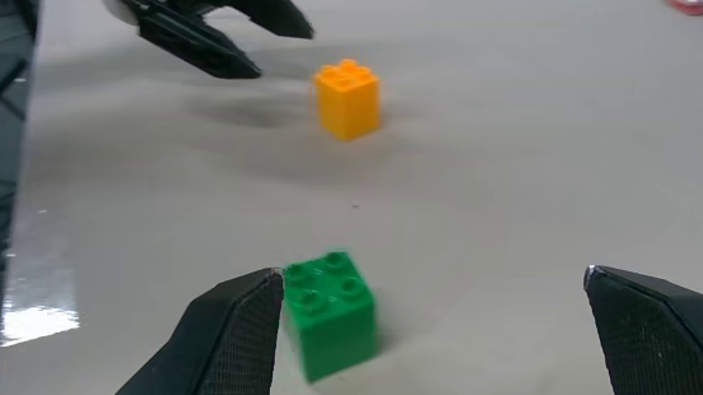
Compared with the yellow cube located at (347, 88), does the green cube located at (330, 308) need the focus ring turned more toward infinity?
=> no
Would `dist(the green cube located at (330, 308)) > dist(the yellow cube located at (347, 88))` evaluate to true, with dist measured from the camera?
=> no
